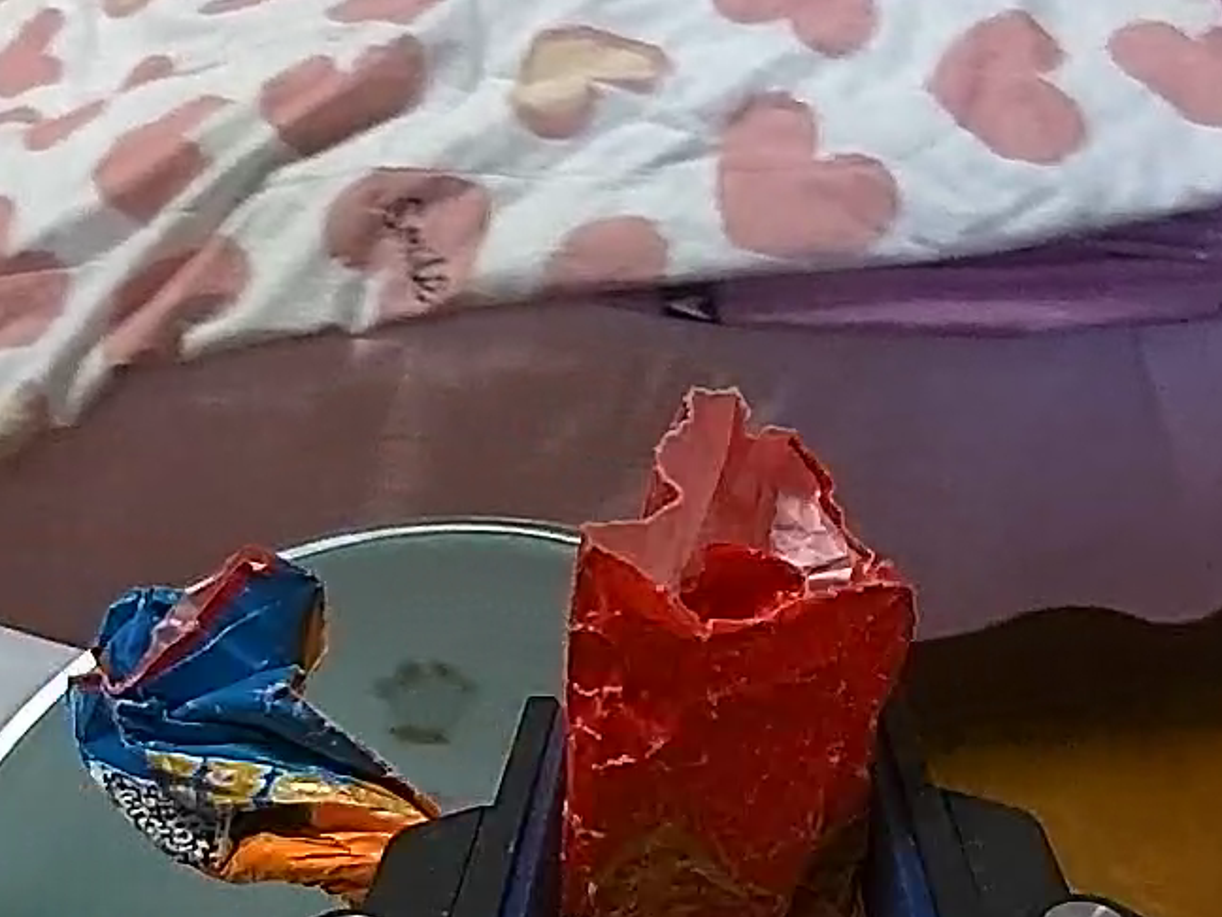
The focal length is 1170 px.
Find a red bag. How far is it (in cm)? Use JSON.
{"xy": [738, 644], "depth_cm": 9.2}
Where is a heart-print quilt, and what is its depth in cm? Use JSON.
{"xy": [760, 48], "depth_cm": 73.3}
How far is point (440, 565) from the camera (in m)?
0.29
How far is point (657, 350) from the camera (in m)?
0.69
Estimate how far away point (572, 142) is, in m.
0.71
